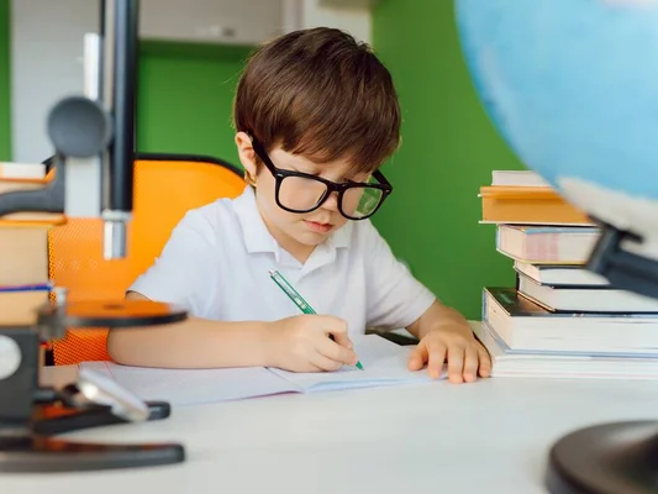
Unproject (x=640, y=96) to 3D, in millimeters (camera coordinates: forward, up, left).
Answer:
(320, 66, -136)

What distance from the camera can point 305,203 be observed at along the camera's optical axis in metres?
0.90

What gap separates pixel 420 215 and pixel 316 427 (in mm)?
1202

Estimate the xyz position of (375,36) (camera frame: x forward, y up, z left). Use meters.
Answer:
(2.15, 0.63, -0.14)

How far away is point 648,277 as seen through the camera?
0.37m

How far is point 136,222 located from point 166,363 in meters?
0.37

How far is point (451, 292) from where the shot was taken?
1426 millimetres

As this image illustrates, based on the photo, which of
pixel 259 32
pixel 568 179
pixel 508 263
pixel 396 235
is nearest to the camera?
pixel 568 179

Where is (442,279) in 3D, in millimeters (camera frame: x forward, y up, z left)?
(1487, -67, -233)

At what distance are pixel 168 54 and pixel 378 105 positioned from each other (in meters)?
2.51

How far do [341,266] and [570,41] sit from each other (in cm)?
78

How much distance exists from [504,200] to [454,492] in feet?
1.34

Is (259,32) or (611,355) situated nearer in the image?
(611,355)

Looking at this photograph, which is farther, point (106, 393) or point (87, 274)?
point (87, 274)

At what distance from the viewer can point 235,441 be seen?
48 centimetres

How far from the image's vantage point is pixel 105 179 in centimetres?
43

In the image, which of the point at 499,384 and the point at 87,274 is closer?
the point at 499,384

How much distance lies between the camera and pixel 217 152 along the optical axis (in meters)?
3.30

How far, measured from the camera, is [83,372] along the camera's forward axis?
443 millimetres

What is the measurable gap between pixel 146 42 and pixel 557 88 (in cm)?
289

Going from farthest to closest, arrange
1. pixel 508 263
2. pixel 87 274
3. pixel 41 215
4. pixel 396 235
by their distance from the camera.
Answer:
pixel 396 235 > pixel 508 263 > pixel 87 274 > pixel 41 215

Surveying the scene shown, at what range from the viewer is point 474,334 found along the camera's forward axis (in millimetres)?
872

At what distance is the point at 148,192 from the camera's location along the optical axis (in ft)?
3.48
